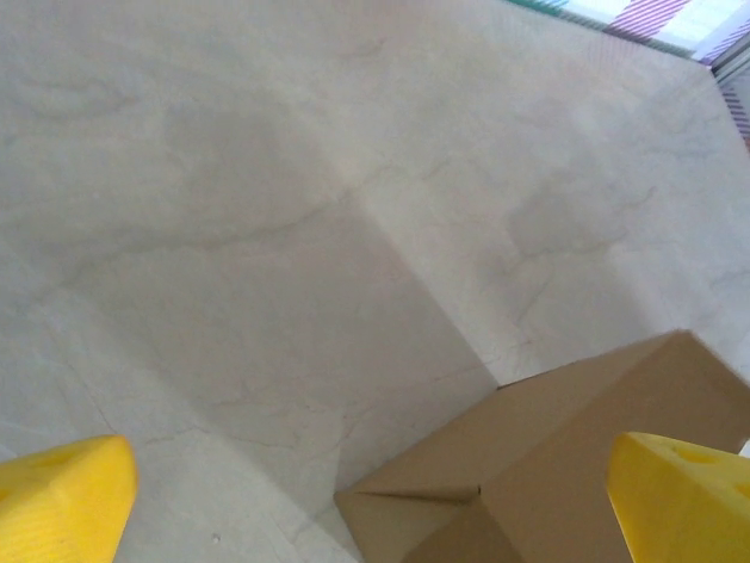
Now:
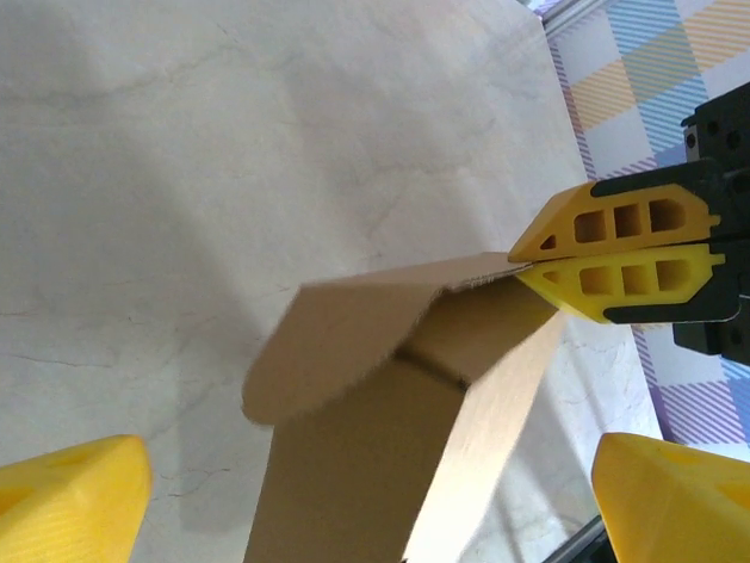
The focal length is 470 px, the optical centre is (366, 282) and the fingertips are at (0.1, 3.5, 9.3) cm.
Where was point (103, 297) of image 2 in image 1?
[289, 389]
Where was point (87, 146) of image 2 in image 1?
[280, 268]
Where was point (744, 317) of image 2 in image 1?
out of view
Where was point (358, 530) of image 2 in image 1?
out of view
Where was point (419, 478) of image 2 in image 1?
out of view
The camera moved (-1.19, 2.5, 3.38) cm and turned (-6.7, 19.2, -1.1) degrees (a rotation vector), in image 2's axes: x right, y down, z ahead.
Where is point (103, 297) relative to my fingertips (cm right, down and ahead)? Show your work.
In image 1: (289, 389)
Lens distortion: small
Without the rotation = (289, 389) rotated by (6.7, -19.2, 1.1) degrees = (112, 338)
Disparity in y = 338 − 297 = 41 px
Pixels from centre = 338 − 282 = 56 px
Depth = (focal length × move down − pixels from centre × move ahead) ÷ disparity = (470 × 2.5 − 56 × 3.38) ÷ 41 = (1175 − 189.28) ÷ 41 = 985.72 ÷ 41 = 24.0 cm
Right of the camera ≈ -13.6 cm
Down from the camera ≈ 0.8 cm
From the fingertips = (right, down, depth) − fingertips = (-13.6, 0.8, 24.0) − (0.1, 3.5, 9.3) = (-13.7, -2.7, 14.7) cm
Between the fingers? no
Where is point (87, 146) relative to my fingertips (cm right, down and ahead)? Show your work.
In image 1: (280, 268)
Lens distortion: small
Without the rotation = (280, 268) rotated by (6.7, -19.2, 1.1) degrees = (98, 203)
Disparity in y = 203 − 146 = 57 px
Pixels from centre = 203 − 282 = -79 px
Depth = (focal length × move down − pixels from centre × move ahead) ÷ disparity = (470 × 2.5 − (-79) × 3.38) ÷ 57 = (1175 − (-267.02)) ÷ 57 = 1442.02 ÷ 57 = 25.3 cm
Right of the camera ≈ -15.2 cm
Down from the camera ≈ -7.5 cm
From the fingertips = (right, down, depth) − fingertips = (-15.2, -7.5, 25.3) − (0.1, 3.5, 9.3) = (-15.3, -11.0, 16.0) cm
Between the fingers? no
